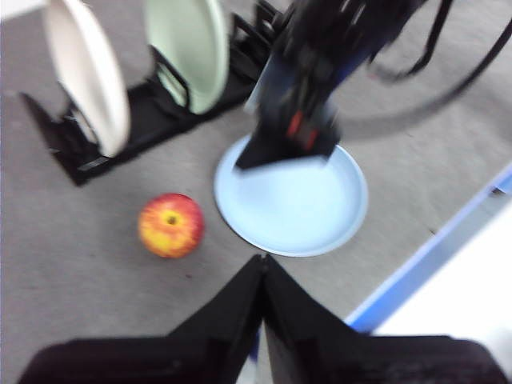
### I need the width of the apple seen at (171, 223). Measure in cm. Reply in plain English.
The span of the apple seen at (171, 223) from edge to edge is 7.4 cm.

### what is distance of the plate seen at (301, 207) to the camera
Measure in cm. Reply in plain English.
The depth of the plate seen at (301, 207) is 48.3 cm.

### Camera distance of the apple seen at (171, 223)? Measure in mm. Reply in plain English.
The range from the camera to the apple seen at (171, 223) is 413 mm.

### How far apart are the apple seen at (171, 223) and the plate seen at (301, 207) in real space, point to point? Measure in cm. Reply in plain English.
The distance of the apple seen at (171, 223) from the plate seen at (301, 207) is about 17.1 cm.

